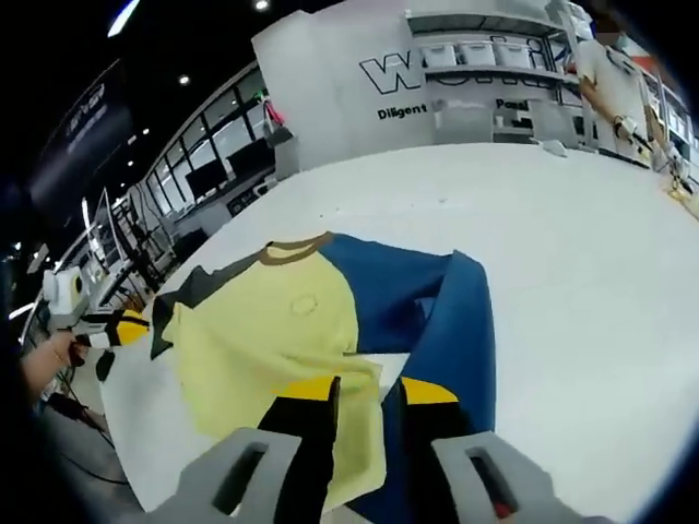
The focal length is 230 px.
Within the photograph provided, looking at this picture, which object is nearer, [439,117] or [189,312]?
[189,312]

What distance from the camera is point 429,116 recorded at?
1951 millimetres

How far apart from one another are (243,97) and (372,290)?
409.0 cm

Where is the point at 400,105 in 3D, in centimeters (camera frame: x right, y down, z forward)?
(39.6, -178.6, 195.7)

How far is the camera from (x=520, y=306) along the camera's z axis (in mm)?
168

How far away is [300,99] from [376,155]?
1.972 meters

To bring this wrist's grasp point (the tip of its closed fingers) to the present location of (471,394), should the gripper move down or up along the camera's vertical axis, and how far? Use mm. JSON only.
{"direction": "down", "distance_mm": 23}

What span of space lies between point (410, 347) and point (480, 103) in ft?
8.665

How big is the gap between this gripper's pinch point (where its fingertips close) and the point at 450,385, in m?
0.051

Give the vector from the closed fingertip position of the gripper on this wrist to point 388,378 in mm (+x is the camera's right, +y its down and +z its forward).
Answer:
(8, 23, 31)

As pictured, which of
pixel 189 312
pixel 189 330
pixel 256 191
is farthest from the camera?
pixel 256 191

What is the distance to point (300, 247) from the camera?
35.2cm

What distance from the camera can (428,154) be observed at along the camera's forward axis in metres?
0.673

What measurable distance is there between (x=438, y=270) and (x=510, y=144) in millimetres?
801

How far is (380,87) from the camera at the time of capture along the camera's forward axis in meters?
1.868

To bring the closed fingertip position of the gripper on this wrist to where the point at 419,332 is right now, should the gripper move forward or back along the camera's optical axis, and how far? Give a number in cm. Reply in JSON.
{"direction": "forward", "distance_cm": 3.9}

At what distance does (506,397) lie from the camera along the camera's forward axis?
11.7 centimetres

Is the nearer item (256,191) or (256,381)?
(256,381)

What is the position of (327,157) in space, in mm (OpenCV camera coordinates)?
(-419, -1347, 2433)

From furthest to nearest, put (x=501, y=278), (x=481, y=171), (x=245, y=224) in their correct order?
(x=245, y=224) > (x=481, y=171) > (x=501, y=278)

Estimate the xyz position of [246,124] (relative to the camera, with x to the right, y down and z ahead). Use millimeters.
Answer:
(-1890, -2397, 2809)

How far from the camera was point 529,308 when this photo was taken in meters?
0.163

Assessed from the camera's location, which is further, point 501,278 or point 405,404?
point 501,278

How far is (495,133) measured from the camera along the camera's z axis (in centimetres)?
139.3

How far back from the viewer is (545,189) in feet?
1.032

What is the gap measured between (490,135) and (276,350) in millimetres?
1747

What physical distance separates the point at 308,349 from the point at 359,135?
8.598ft
